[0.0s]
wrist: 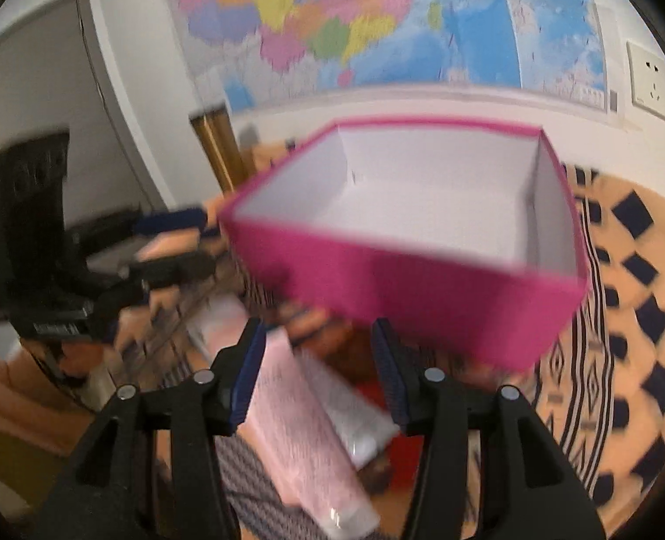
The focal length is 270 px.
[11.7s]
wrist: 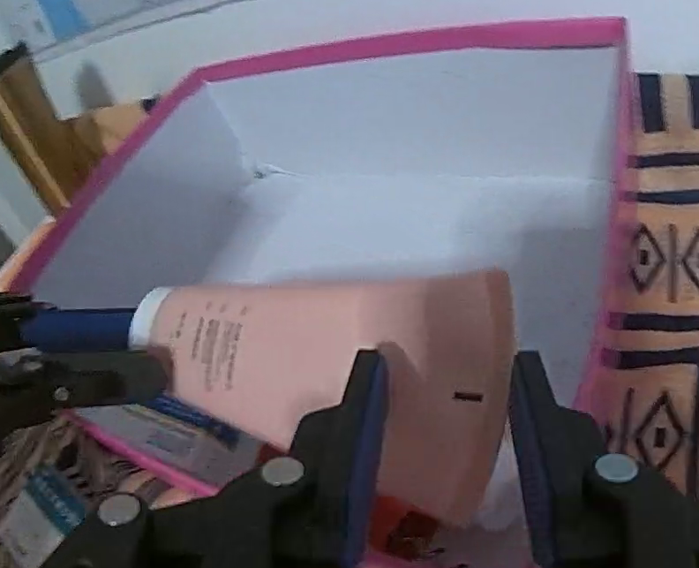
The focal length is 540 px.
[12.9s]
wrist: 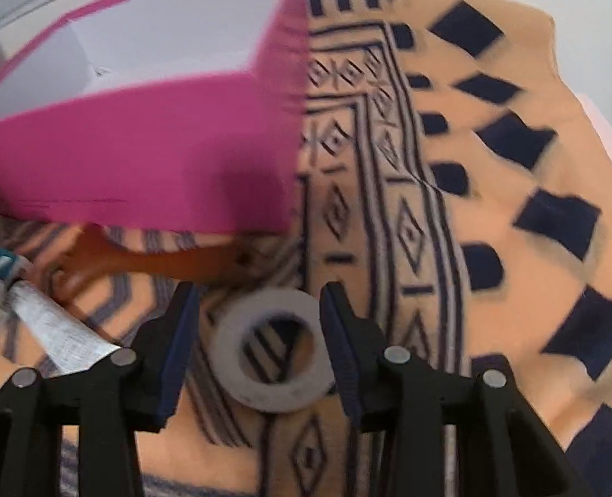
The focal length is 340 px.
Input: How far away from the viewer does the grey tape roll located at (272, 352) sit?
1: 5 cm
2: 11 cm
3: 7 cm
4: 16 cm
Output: 4: 16 cm
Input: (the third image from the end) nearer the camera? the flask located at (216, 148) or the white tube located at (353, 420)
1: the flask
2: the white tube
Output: 2: the white tube
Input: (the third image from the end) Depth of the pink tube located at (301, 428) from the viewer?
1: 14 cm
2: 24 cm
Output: 1: 14 cm
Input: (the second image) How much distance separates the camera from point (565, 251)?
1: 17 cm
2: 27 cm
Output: 2: 27 cm
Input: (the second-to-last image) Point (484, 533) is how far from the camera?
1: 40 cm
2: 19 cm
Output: 2: 19 cm
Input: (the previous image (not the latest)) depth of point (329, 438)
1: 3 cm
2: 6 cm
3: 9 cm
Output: 3: 9 cm
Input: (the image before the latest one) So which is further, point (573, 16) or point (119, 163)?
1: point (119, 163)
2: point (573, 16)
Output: 1: point (119, 163)
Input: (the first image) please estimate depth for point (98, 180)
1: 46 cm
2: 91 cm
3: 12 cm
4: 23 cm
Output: 2: 91 cm
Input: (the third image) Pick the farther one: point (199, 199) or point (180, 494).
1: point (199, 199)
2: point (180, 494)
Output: 1: point (199, 199)
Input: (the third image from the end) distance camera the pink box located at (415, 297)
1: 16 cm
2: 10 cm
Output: 1: 16 cm
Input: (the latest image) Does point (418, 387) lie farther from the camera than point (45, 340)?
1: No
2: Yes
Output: 1: No
